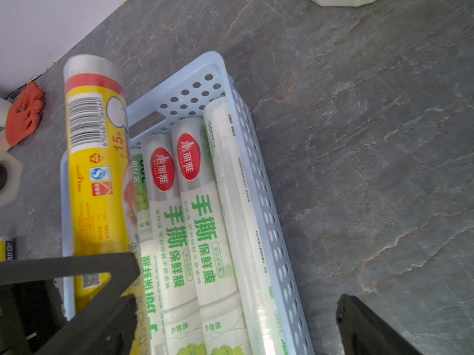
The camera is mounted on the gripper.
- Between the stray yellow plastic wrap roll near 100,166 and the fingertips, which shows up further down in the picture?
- In the picture, the fingertips appear further down.
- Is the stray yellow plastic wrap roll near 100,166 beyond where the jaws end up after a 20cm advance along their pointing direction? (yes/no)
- No.
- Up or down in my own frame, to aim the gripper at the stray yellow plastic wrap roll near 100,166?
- Move up.
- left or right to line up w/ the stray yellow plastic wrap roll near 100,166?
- Easy: left.
